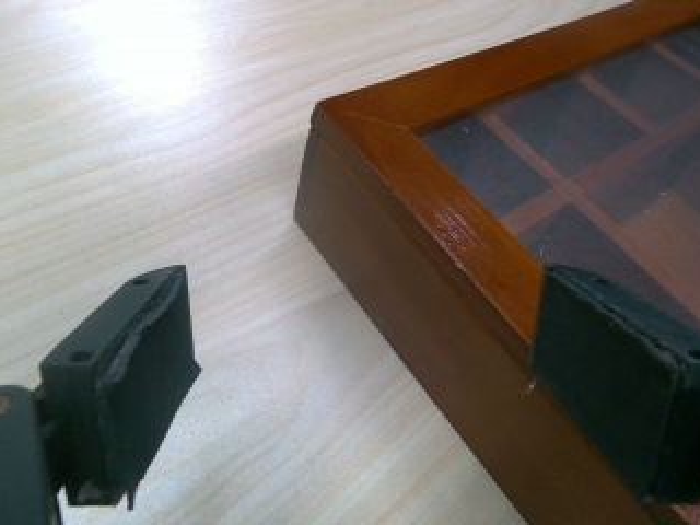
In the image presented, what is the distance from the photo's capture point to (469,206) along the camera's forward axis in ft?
0.494

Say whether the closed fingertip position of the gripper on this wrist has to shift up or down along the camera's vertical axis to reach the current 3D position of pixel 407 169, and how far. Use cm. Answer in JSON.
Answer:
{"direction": "up", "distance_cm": 3.8}

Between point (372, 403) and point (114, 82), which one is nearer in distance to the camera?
point (372, 403)

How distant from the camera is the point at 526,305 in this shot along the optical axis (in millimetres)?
127

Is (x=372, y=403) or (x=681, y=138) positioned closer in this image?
(x=372, y=403)

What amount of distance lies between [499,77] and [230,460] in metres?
0.184

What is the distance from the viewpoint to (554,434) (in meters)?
0.124

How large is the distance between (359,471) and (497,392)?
52mm

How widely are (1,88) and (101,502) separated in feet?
0.746

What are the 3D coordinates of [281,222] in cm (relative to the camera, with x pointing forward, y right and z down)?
(20.3, -3.0, -1.7)

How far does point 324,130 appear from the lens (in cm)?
16.7

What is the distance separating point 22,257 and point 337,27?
0.222 metres

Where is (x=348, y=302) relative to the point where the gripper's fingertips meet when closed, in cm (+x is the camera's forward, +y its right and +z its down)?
(7.5, -0.2, 0.8)

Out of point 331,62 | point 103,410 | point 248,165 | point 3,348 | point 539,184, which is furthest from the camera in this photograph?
point 331,62

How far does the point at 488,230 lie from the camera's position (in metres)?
0.146

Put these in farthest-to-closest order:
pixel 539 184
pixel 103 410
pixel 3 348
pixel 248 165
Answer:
pixel 248 165, pixel 539 184, pixel 3 348, pixel 103 410

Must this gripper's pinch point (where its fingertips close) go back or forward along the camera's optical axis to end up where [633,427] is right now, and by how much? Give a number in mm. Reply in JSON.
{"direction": "back", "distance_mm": 41}

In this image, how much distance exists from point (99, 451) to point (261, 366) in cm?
10.6

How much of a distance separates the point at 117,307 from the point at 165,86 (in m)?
0.195

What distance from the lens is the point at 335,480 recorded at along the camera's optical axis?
152 mm

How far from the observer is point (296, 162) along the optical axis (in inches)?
8.82

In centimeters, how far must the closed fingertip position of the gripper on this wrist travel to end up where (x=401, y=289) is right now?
5.3

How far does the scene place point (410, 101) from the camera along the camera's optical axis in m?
0.179

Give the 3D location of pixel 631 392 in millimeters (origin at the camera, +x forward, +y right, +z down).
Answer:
(73, 42, 19)

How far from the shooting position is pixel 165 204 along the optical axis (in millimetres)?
195

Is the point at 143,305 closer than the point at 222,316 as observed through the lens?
Yes

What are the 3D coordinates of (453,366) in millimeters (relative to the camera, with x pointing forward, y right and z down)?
(158, 34, 34)
